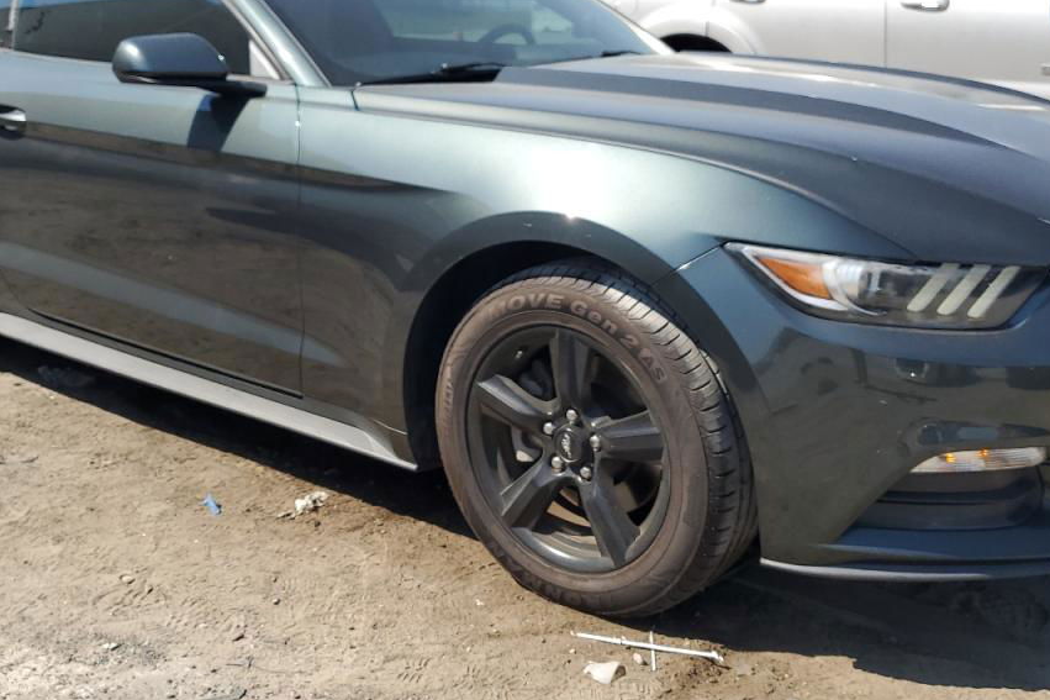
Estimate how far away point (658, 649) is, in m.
2.951
